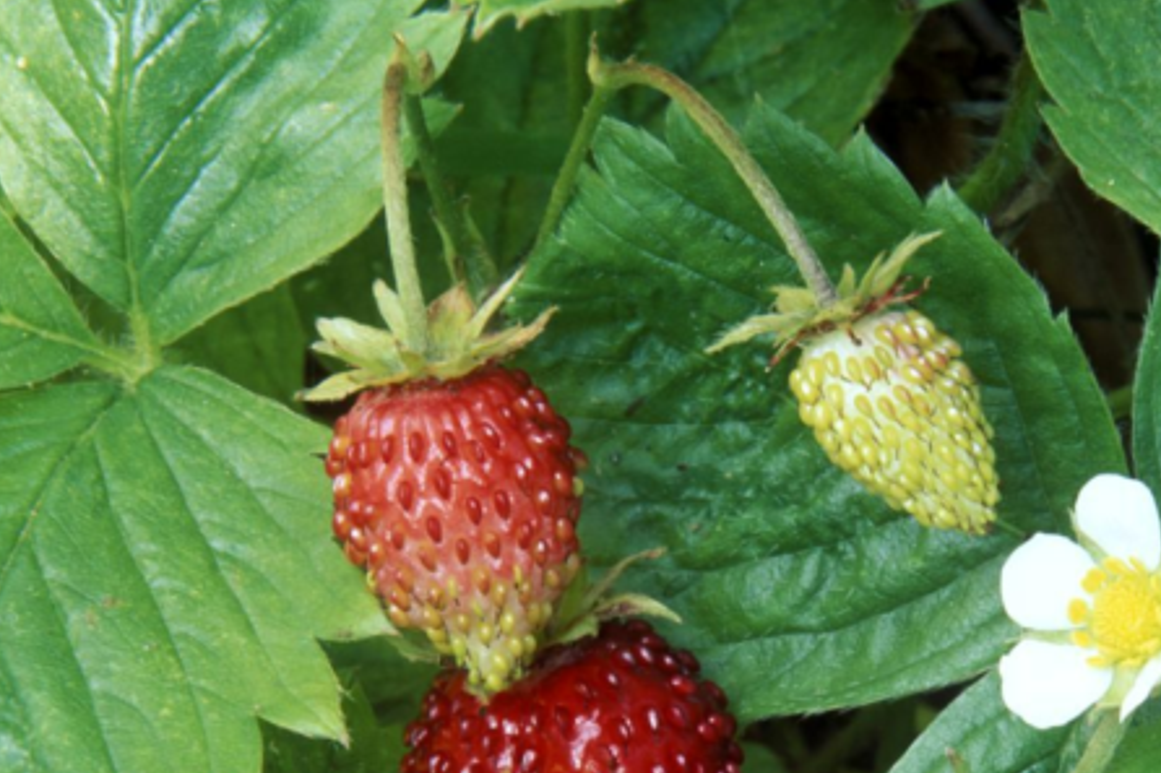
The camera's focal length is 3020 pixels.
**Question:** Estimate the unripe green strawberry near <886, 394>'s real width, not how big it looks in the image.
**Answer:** ~0.4 in

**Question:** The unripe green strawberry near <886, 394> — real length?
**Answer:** ~0.7 in

